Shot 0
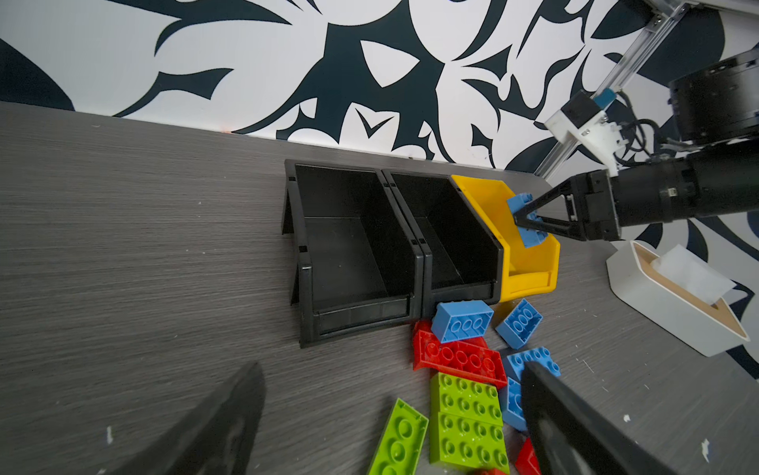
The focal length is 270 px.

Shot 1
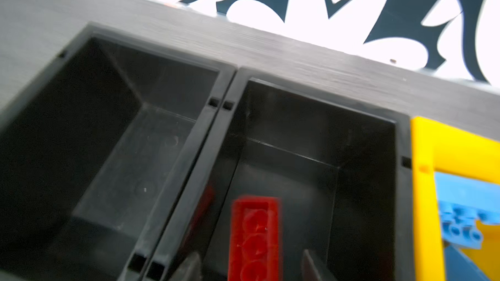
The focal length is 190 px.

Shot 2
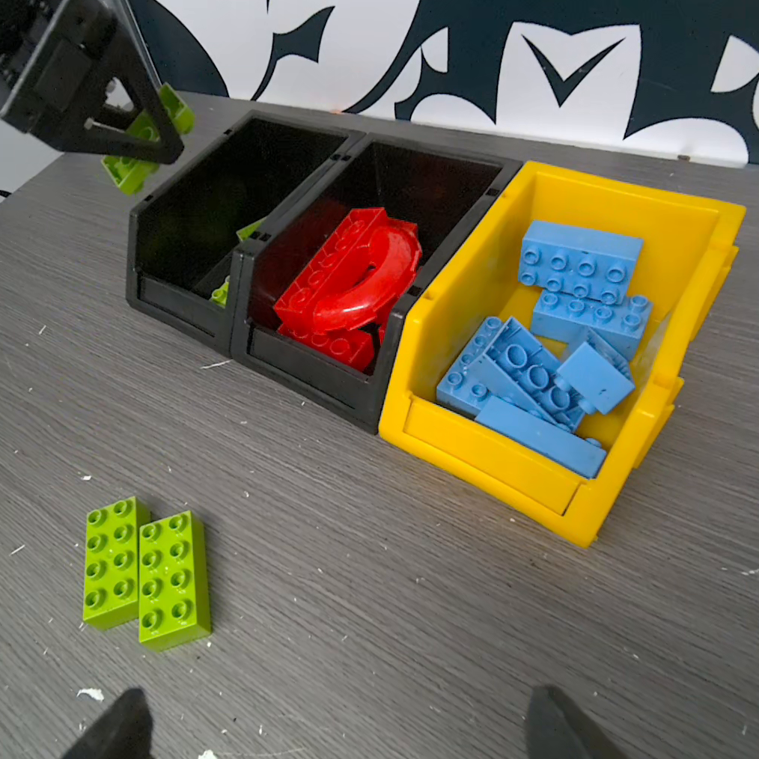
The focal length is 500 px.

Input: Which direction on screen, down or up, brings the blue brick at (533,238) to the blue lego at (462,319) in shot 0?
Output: down
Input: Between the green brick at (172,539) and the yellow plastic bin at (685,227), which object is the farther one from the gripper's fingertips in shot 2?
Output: the yellow plastic bin
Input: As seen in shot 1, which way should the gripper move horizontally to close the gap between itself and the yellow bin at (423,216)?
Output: right
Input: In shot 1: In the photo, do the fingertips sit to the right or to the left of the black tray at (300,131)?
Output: left
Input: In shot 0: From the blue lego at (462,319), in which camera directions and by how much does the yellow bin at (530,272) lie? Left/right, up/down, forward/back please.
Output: 141 mm to the right; 26 mm up; 128 mm forward
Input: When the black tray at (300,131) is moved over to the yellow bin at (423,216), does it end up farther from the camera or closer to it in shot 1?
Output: closer
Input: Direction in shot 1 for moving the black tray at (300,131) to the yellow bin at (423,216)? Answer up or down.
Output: down
